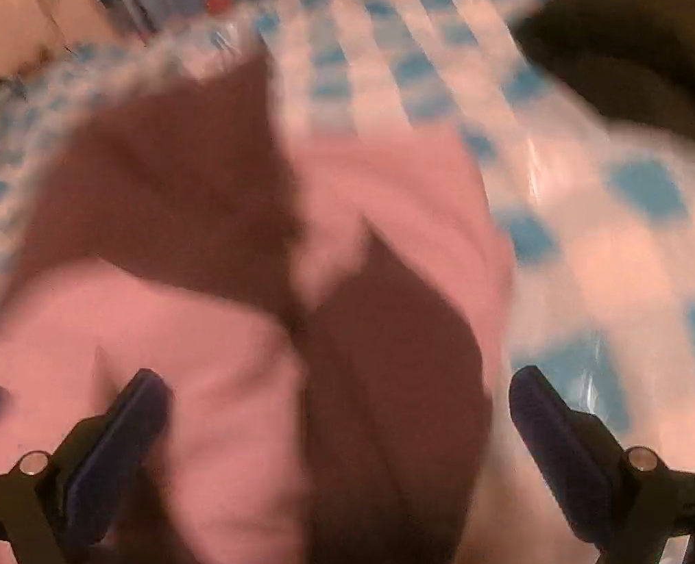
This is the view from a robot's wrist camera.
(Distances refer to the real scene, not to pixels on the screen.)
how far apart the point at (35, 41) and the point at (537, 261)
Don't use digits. one hundred sixty centimetres
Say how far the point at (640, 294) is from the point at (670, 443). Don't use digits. eight centimetres
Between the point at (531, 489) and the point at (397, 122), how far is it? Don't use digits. thirty-five centimetres
